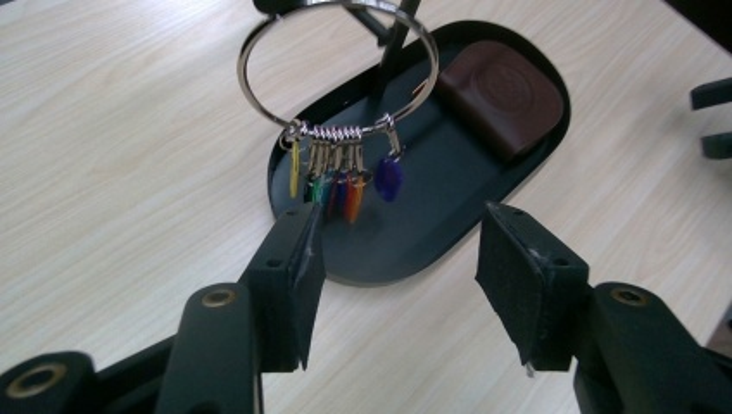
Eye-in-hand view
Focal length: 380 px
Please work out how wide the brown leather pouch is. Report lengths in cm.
Maybe 10.4 centimetres.
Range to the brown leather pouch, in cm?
About 32.4 centimetres from the camera.
